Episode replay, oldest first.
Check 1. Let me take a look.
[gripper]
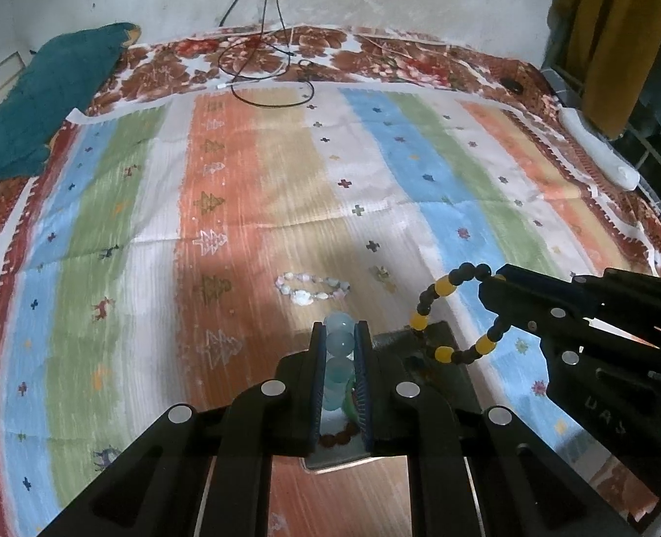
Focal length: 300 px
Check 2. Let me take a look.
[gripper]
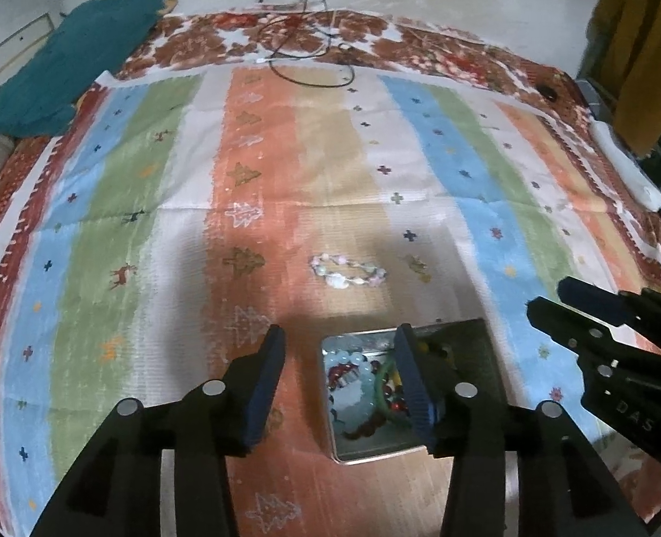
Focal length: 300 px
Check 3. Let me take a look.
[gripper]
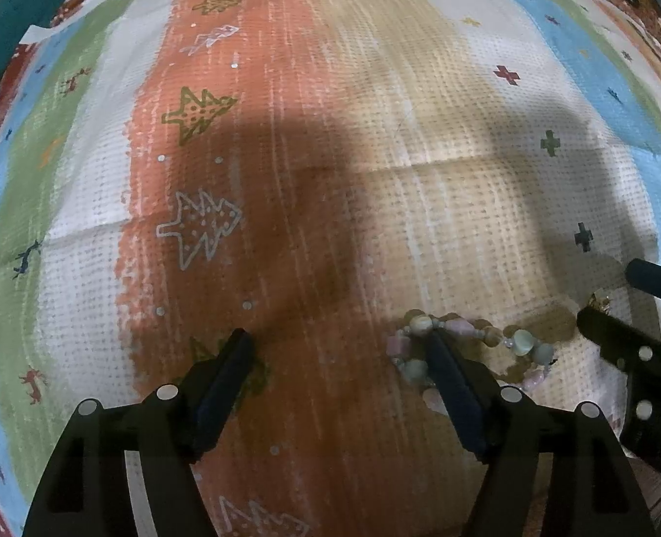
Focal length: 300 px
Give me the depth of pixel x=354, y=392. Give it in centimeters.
Approx. 10.5 cm.
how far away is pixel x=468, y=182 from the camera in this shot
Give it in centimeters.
Approx. 12.4 cm.
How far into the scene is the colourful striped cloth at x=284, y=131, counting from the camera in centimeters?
Approx. 13.0 cm.
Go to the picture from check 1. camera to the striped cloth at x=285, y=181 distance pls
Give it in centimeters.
Approx. 40.4 cm.
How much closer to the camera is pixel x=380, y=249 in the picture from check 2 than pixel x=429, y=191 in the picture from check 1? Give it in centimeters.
9.5 cm.
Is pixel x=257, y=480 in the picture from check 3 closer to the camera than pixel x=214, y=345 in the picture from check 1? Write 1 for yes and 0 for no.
1
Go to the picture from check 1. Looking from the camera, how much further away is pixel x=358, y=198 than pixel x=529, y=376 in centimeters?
Approx. 12.3 cm.
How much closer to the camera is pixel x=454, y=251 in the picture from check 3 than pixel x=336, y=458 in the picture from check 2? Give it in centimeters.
4.4 cm.
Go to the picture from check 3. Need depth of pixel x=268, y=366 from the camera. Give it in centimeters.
Approx. 10.7 cm.
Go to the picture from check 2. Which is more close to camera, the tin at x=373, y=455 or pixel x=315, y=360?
The tin at x=373, y=455.
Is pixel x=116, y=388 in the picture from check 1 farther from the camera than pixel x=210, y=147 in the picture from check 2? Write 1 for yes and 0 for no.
0
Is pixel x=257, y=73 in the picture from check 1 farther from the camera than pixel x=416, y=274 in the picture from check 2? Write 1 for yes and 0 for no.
1
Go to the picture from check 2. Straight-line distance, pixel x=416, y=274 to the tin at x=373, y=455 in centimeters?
Approx. 20.2 cm.
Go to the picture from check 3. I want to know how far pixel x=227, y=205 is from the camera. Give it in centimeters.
Approx. 12.1 cm.
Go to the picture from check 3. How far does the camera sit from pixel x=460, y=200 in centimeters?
Approx. 12.2 cm.
